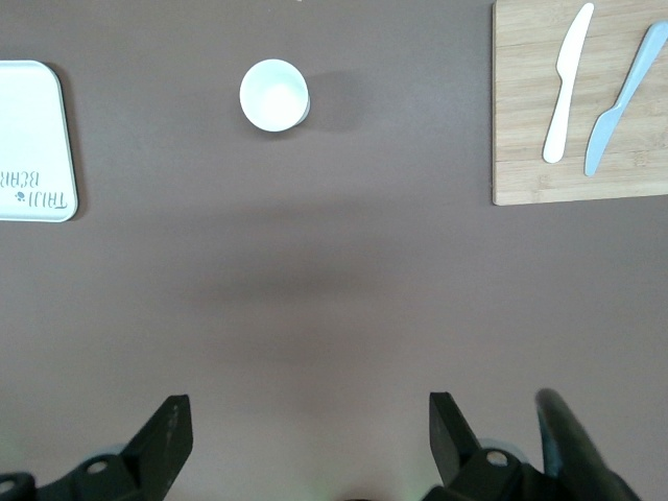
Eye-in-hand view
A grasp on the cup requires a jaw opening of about 7.6 cm.
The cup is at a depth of 48.4 cm.
